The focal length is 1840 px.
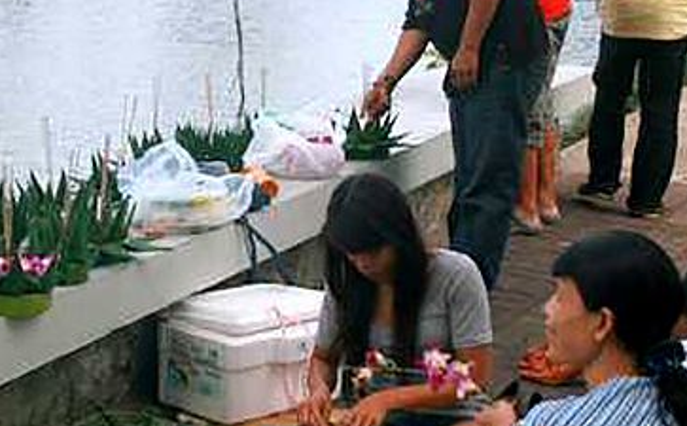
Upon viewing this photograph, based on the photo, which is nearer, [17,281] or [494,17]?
[17,281]

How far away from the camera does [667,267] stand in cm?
281

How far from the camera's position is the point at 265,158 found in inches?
223

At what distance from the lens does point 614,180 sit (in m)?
7.36

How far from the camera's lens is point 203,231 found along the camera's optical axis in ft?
16.2

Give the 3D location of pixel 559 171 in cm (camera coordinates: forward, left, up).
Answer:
(797, -93, 18)

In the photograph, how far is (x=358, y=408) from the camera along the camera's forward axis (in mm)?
4098

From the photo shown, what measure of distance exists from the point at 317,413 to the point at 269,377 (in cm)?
63

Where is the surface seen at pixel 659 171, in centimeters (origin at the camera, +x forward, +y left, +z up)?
(719, -122, 16)

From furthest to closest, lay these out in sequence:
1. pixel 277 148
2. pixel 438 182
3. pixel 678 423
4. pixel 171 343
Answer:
pixel 438 182
pixel 277 148
pixel 171 343
pixel 678 423

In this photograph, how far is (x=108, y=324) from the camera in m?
4.46

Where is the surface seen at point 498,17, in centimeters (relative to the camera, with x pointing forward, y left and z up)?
(545, -46, 57)

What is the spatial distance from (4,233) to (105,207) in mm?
434

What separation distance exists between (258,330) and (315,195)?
897mm

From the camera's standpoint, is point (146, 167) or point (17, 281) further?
point (146, 167)

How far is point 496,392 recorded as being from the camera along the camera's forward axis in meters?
5.04

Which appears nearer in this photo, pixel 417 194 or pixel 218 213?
pixel 218 213

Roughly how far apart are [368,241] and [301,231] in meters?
1.54

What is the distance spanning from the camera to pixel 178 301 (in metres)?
4.82

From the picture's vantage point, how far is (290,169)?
563 cm

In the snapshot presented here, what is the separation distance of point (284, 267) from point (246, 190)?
0.46 meters

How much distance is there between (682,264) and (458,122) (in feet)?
4.34

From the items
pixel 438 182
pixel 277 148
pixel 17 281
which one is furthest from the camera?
pixel 438 182
